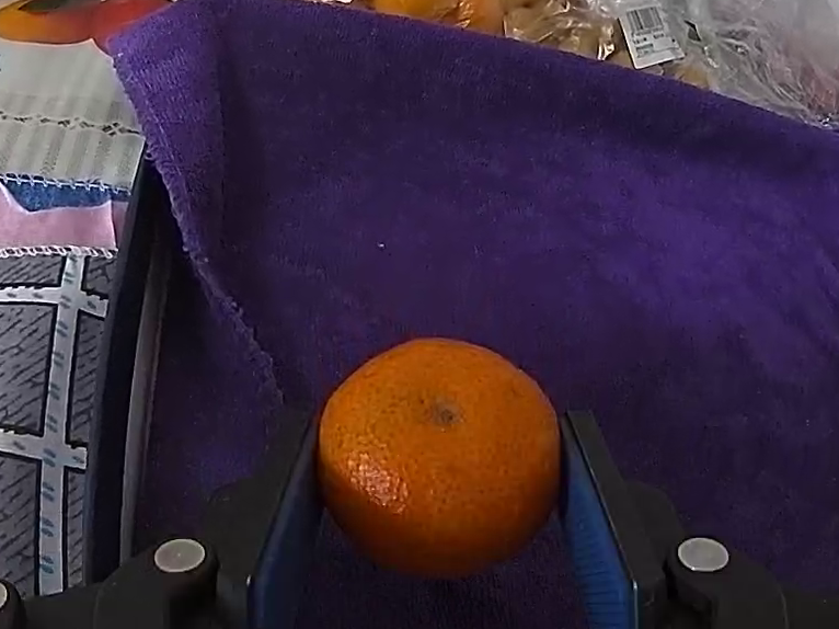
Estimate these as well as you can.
Edge to edge, the dimpled skin at 435,442 spans 0.04 m.
Measured from the camera, the farther of the dimpled skin at 435,442 and the purple fluffy towel at 726,278 is the purple fluffy towel.
Going straight from the purple fluffy towel at 726,278 to the dimpled skin at 435,442 covers 0.16 m.
